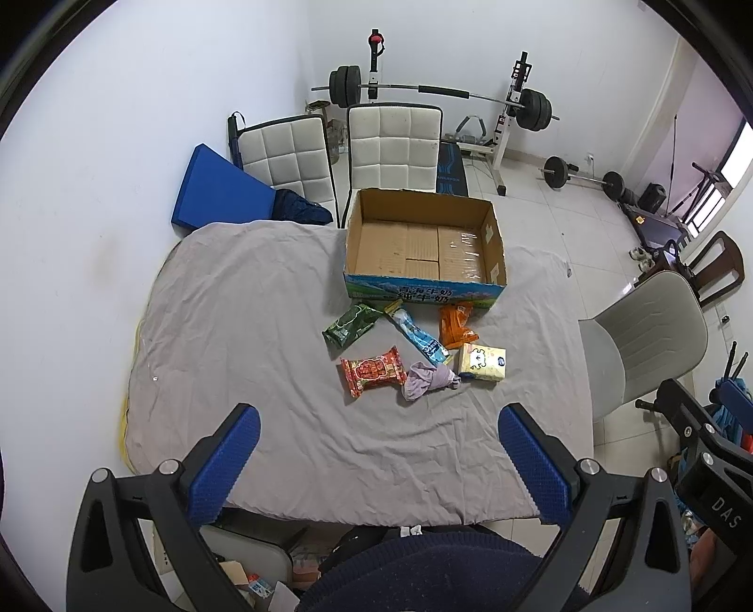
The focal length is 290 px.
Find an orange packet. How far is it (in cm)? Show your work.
Position in the image: (455, 325)
Edges: (451, 304), (460, 347)
Apparent size = √((460 - 451)² + (347 - 304)²) = 44 px
Real size ≈ 8.6 cm
Distance from the camera = focal length × real size / apparent size = 290 × 8.6 / 44 = 56.7 cm
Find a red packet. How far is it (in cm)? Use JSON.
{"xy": [373, 371], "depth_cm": 49.7}
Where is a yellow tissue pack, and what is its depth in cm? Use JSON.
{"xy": [483, 363], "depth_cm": 49.5}
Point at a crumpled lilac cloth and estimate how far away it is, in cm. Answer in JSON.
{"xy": [426, 380], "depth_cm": 48.1}
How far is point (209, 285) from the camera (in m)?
0.579
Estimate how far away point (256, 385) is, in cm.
49.0
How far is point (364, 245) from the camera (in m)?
0.638
